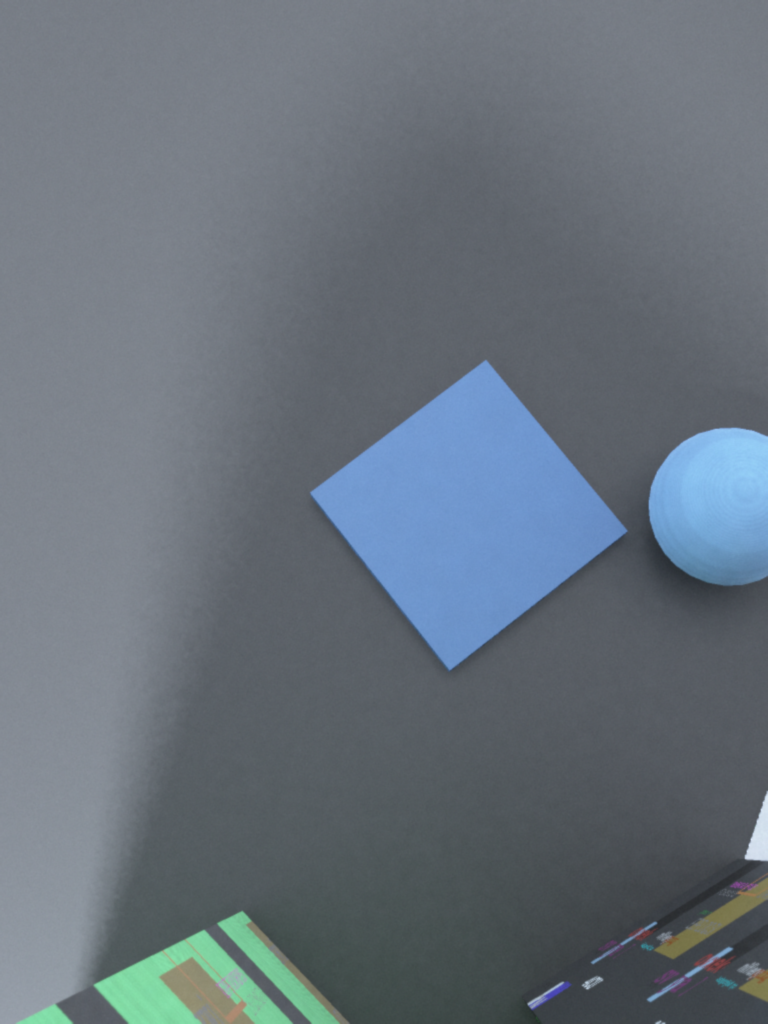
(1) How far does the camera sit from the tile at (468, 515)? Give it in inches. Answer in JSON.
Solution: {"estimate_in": 14.4}
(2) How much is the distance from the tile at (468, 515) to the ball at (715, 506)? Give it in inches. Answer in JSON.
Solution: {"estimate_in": 2.4}
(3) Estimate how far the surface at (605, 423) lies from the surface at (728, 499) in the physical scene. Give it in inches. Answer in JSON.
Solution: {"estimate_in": 1.9}
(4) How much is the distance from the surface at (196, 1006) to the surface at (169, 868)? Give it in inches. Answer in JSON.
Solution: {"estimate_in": 5.4}
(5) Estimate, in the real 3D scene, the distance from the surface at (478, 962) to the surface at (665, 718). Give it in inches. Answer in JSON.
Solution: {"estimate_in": 2.8}
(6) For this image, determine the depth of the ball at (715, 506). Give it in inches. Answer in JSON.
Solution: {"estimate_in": 13.1}
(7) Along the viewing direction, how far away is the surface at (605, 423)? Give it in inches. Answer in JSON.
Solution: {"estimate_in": 14.7}
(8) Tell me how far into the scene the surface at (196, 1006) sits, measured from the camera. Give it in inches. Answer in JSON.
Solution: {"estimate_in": 8.6}
